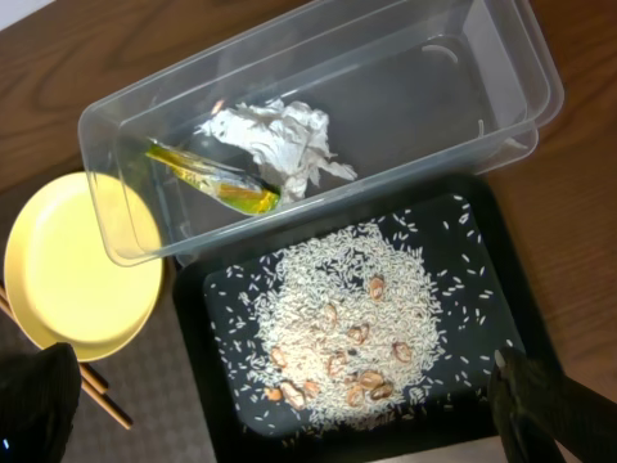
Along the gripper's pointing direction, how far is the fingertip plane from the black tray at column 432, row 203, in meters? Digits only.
0.254
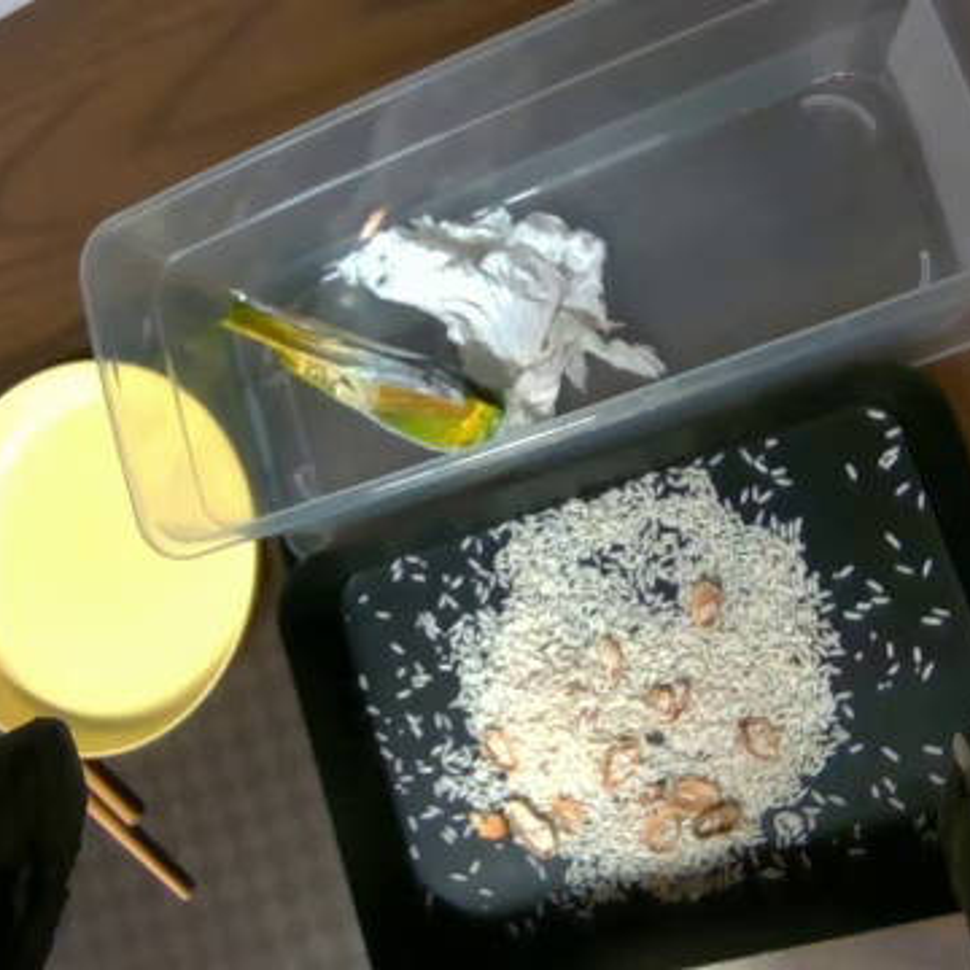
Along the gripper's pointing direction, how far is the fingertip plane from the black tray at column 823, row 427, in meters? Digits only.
0.254
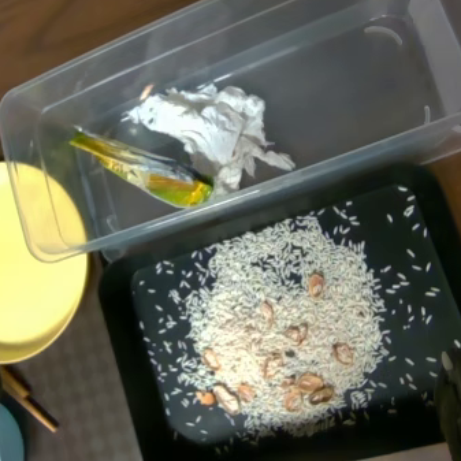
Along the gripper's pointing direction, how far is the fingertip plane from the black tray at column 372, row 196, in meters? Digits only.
0.254
